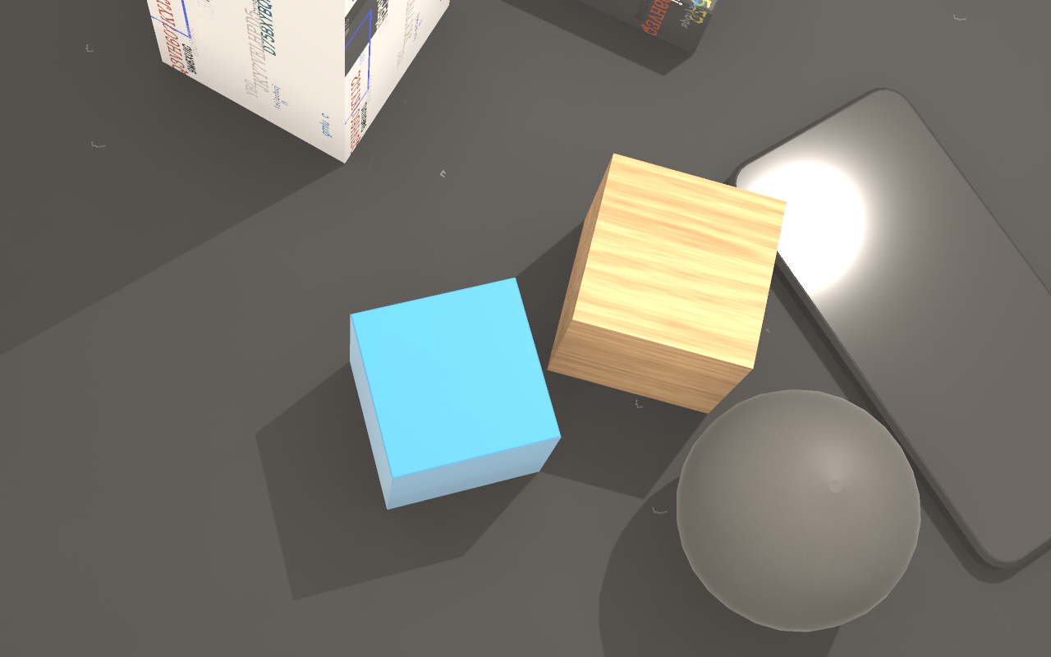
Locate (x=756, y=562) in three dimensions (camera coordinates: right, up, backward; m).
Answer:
(0.060, -0.061, -0.371)

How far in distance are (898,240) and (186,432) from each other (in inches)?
8.98

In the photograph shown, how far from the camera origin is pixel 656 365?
408 millimetres

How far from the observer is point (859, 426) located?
0.380m

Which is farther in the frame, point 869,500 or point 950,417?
point 950,417

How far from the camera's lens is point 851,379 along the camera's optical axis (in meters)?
0.445

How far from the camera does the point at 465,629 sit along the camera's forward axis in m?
0.411

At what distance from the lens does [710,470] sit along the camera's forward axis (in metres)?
0.382

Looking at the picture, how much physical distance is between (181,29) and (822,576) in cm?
23.9

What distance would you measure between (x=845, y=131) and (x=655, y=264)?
0.107 m

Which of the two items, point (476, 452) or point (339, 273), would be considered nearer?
point (476, 452)

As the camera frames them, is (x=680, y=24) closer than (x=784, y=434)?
No

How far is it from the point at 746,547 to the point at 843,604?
3.0 cm

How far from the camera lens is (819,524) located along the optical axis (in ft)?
1.199

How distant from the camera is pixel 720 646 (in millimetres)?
419

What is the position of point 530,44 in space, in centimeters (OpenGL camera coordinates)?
(0.2, 9.3, -46.9)

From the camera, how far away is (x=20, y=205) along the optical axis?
0.433 m
